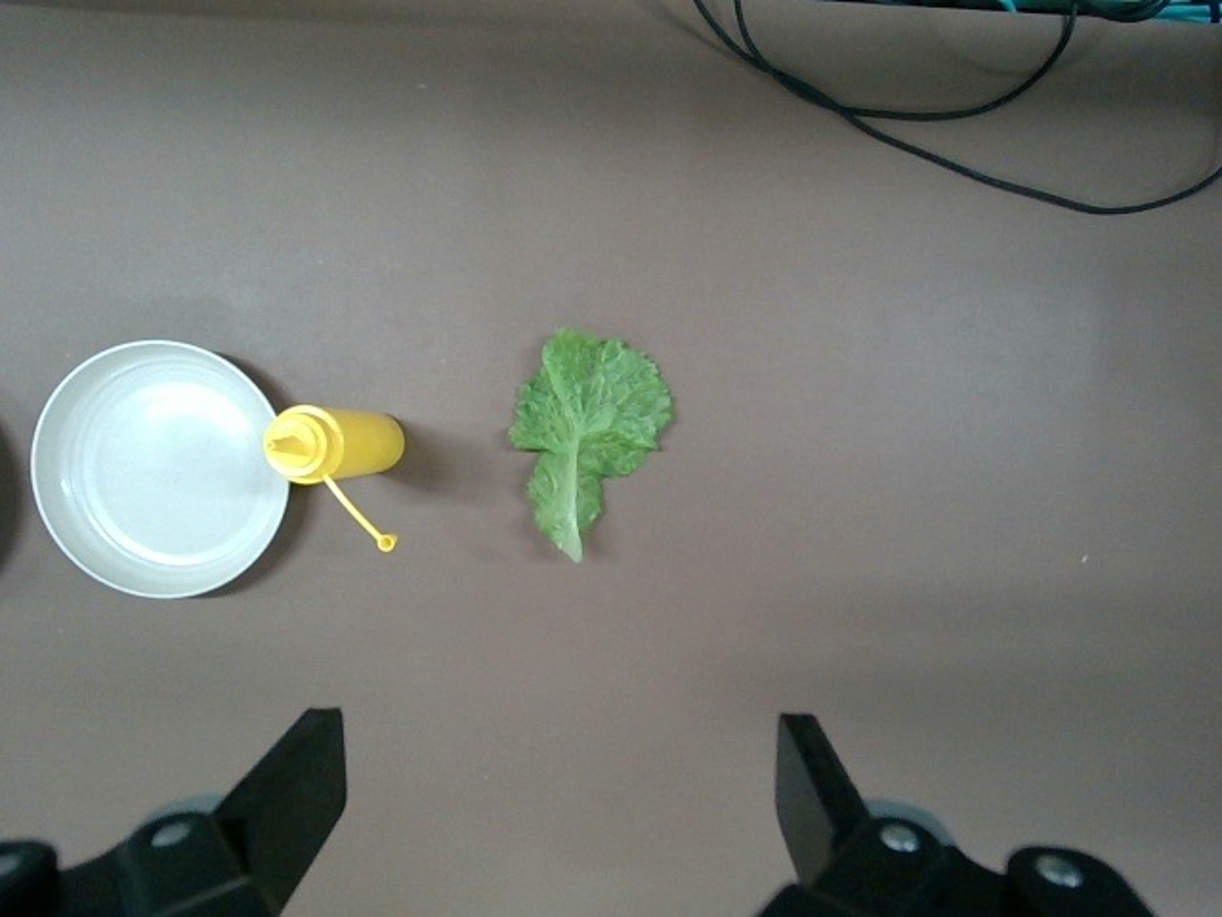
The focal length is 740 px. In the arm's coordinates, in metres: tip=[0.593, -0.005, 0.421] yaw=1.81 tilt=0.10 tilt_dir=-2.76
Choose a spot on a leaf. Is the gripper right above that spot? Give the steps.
Leaf: pixel (596, 405)
Where the gripper would land: (605, 526)
Error right in the picture ≈ -0.005 m
Error up in the picture ≈ 0.095 m
Picture right, in the arm's axes = (cos(yaw), sin(yaw)) = (cos(1.81), sin(1.81)) = (-0.237, 0.972)
Picture up, in the arm's axes = (-sin(yaw), cos(yaw)) = (-0.972, -0.237)
Move = error right × picture right + error up × picture up = -0.005 × (-0.237, 0.972) + 0.095 × (-0.972, -0.237) = (-0.091, -0.027) m
Goal = tip + move = (0.593, -0.005) + (-0.091, -0.027) = (0.502, -0.032) m
Distance to move = √((-0.091)² + (-0.027)²) = 0.095 m
Lined up (within 0.02 m)? 0.095 ≥ 0.02, so no
